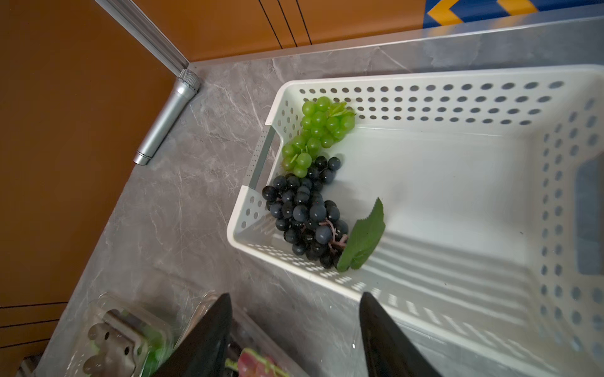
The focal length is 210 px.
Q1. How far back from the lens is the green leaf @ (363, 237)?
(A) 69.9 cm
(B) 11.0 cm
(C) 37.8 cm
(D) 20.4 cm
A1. (D) 20.4 cm

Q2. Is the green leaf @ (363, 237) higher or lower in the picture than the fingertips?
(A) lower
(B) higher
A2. (B) higher

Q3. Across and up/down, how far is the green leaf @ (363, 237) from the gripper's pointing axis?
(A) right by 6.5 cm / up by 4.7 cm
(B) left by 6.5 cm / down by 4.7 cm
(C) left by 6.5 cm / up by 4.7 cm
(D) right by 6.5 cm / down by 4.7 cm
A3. (D) right by 6.5 cm / down by 4.7 cm

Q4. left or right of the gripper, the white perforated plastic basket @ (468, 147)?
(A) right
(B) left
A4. (A) right

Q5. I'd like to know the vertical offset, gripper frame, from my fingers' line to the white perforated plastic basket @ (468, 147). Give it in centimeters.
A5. Up by 1.3 cm.

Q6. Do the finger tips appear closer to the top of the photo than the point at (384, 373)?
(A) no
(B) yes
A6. (B) yes

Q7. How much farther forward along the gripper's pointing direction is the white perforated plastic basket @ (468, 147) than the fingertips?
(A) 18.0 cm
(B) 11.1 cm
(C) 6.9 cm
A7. (A) 18.0 cm

